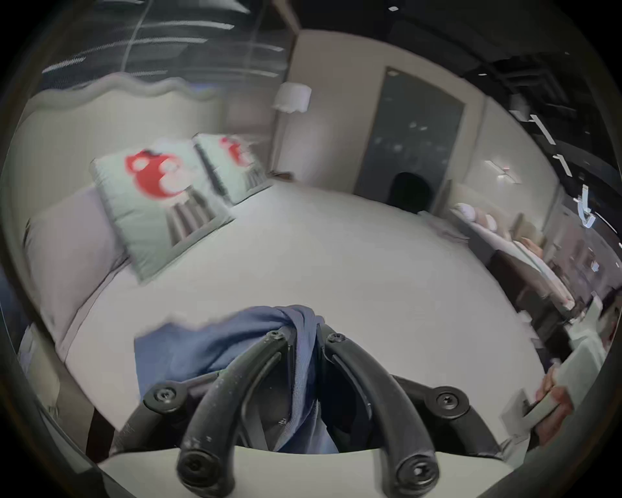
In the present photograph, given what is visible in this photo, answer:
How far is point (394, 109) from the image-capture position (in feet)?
6.619

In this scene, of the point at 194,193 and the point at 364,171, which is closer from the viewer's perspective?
the point at 194,193

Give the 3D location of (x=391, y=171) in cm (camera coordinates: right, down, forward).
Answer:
(124.9, -120.4, 254.1)

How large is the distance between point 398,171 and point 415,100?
1215 millimetres

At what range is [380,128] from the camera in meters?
2.218

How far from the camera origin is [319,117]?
2.241m

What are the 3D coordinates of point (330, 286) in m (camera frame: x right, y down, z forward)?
(0.050, 0.099, 0.480)

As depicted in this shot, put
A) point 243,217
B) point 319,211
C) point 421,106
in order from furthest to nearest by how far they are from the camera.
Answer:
1. point 421,106
2. point 319,211
3. point 243,217

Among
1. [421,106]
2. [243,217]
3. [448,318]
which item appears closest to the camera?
[448,318]

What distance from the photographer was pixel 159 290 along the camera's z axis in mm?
340

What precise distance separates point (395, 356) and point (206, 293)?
445 millimetres

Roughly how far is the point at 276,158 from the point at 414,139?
2161mm

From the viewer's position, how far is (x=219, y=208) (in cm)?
58.4

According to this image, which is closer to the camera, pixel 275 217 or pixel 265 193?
pixel 275 217

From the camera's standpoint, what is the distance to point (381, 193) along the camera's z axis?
276.3 cm

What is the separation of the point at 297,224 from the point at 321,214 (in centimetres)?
18.9

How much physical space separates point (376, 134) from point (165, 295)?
294.7cm

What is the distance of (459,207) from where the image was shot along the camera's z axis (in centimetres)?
228.5

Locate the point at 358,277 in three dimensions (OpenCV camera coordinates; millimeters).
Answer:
(137, 86, 527)

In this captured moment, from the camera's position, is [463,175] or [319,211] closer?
[319,211]

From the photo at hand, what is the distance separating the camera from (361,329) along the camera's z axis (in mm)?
378

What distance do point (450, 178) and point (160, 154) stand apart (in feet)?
11.687

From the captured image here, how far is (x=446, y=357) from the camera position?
0.322 m
